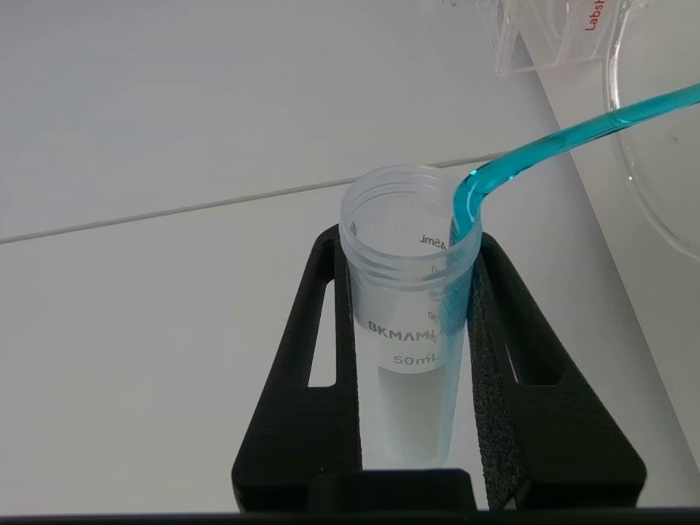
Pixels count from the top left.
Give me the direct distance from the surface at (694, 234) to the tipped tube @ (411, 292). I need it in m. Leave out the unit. 0.264
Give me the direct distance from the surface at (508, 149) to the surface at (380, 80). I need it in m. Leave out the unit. 0.141
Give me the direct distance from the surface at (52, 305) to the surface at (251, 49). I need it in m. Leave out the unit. 0.308
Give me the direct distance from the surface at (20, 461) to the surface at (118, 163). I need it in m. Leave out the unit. 0.262
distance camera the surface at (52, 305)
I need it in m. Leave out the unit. 0.407
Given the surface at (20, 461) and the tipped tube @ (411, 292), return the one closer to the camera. tipped tube @ (411, 292)
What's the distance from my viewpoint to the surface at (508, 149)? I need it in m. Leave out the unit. 0.404
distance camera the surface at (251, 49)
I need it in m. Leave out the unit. 0.487
